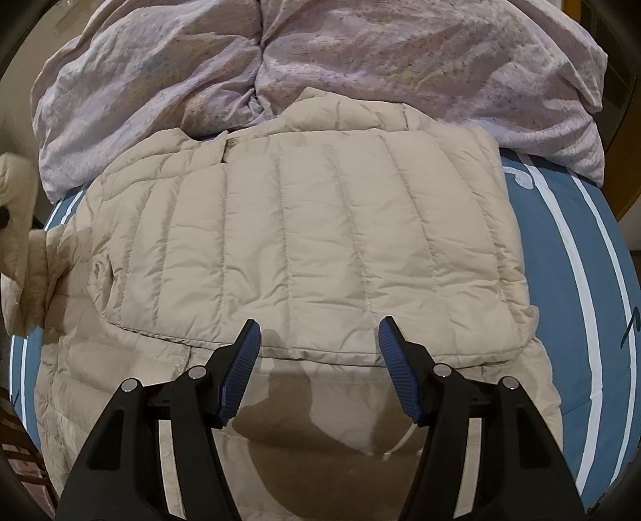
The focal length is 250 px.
the beige quilted puffer jacket at (313,241) depth estimate: 6.1 inches
range the beige quilted puffer jacket at (313,241) to the crumpled pale pink duvet at (321,60): 8.7 inches
camera depth of the crumpled pale pink duvet at (321,60): 8.4 inches
depth reading for the point at (406,81): 8.1 inches
sensor-to-point at (315,448) distance: 4.0 inches
nearer of the point at (263,233) and the point at (262,127): the point at (263,233)
camera range to the point at (401,115): 8.8 inches
